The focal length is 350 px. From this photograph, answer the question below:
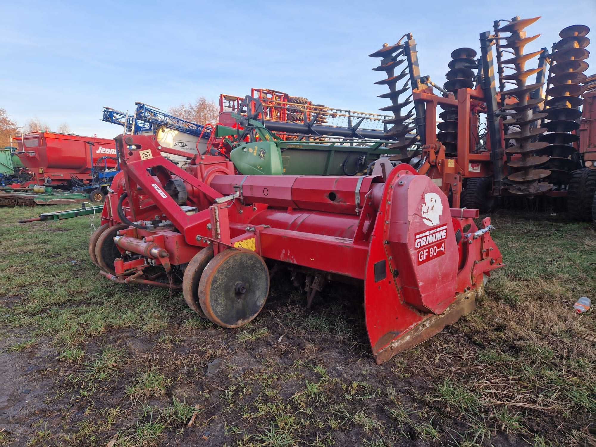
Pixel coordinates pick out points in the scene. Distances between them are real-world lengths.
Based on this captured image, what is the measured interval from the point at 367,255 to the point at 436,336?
954 millimetres

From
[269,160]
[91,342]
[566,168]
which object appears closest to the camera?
[91,342]

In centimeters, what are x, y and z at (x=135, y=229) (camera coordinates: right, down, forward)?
(-168, 7, 358)

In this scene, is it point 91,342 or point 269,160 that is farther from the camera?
point 269,160

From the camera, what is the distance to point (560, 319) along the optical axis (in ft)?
8.96

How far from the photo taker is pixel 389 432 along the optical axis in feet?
5.60

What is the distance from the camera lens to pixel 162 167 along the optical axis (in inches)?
154

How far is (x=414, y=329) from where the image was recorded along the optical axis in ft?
8.02

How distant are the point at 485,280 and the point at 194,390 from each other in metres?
2.68

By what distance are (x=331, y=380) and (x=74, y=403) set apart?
148 centimetres

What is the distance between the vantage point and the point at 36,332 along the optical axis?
2.79 m

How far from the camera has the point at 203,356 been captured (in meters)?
2.40

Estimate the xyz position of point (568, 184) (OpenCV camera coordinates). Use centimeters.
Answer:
(505, -73, 648)

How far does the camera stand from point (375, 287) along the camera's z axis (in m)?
2.18

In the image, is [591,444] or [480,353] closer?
[591,444]

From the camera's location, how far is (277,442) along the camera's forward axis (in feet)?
5.41

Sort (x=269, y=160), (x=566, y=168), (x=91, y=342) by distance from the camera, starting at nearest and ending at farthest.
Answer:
(x=91, y=342)
(x=269, y=160)
(x=566, y=168)

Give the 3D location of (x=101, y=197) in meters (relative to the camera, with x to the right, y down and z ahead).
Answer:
(-7.72, -1.04, 13.63)

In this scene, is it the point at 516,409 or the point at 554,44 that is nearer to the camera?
the point at 516,409

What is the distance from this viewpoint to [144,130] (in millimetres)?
15016

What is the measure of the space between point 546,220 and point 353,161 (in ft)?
13.3

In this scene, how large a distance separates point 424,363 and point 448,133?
5547 mm

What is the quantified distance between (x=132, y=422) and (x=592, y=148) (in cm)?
792
